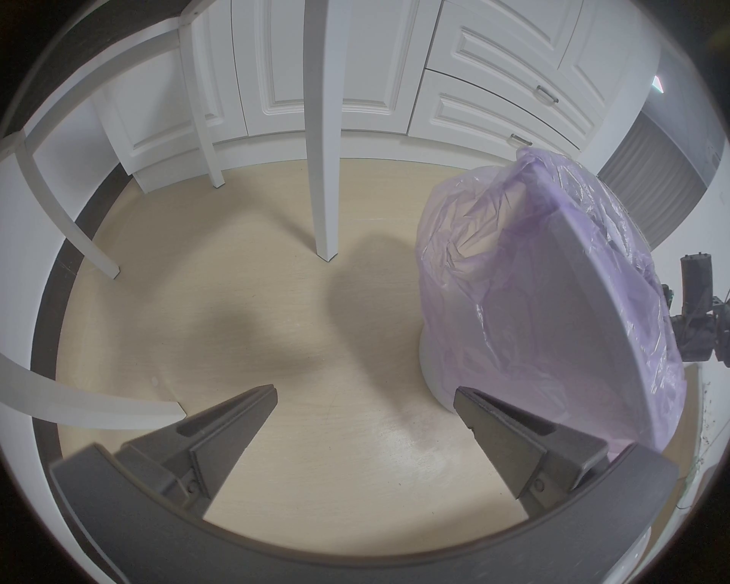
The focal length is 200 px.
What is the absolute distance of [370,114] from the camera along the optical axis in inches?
14.75

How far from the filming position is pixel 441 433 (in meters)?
0.217

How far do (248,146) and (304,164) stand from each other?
15.7 centimetres

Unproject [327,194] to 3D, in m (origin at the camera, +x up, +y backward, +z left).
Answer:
(0.112, -0.208, 0.042)

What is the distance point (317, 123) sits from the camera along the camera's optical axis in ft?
0.450

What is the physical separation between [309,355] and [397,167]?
1.732 ft

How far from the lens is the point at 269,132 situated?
362 millimetres

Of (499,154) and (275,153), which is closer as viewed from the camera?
(275,153)

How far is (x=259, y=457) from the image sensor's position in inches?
7.03

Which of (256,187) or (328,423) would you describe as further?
(256,187)

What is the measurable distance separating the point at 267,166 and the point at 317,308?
43.6cm

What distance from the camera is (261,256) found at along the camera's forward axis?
1.004 ft

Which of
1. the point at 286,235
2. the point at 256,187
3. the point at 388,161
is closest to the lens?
the point at 286,235

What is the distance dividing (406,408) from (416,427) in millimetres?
29

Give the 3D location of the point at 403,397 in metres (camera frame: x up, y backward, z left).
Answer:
(-0.136, -0.236, -0.051)

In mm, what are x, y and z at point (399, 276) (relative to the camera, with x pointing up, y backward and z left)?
(27, -321, -56)

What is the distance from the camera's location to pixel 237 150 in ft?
1.255

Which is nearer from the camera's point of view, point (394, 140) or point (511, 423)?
point (511, 423)

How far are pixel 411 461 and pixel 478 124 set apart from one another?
765 mm

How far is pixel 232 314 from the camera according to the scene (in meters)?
0.255

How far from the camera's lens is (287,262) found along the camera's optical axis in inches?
12.06

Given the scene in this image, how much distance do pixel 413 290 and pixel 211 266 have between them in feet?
1.126

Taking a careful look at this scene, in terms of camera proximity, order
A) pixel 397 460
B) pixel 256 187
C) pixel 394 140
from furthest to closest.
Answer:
pixel 394 140 > pixel 256 187 > pixel 397 460
